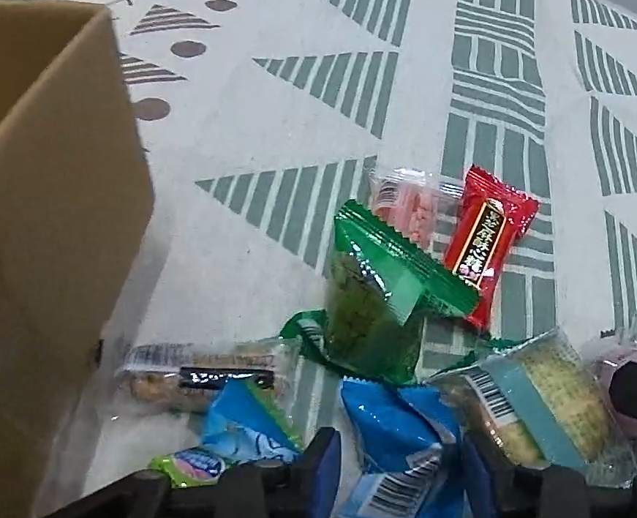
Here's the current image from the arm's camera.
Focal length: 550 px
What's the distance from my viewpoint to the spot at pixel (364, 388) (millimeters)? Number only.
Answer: 170
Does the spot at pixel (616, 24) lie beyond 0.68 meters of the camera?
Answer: No
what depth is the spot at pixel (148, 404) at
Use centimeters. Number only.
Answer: 16.8
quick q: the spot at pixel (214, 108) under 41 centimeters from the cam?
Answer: Yes
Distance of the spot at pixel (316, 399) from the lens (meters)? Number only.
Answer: 0.178
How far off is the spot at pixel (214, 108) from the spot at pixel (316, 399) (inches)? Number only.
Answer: 5.6
